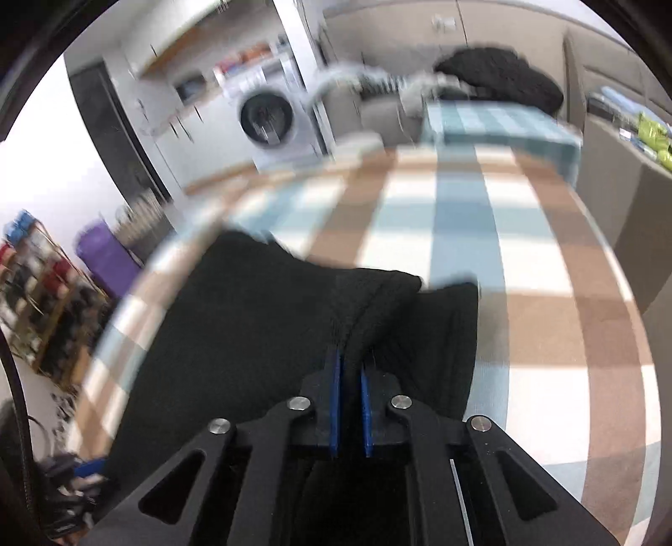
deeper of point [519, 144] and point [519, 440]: Point [519, 144]
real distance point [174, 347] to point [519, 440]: 272 mm
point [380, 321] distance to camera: 126 mm
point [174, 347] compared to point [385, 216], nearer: Point [174, 347]
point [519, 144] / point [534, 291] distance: 807 mm
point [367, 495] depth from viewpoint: 86 mm
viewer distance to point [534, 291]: 162 mm
